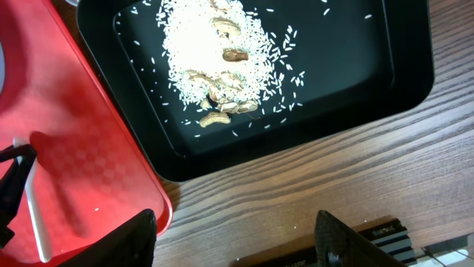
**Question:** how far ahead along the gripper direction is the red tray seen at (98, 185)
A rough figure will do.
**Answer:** approximately 17 centimeters

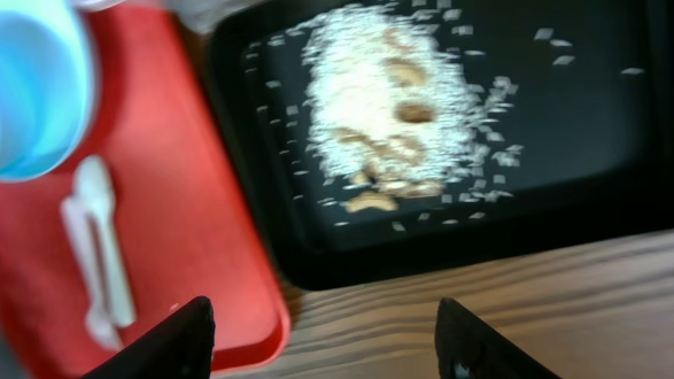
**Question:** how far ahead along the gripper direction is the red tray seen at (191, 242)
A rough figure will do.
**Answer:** approximately 19 centimeters

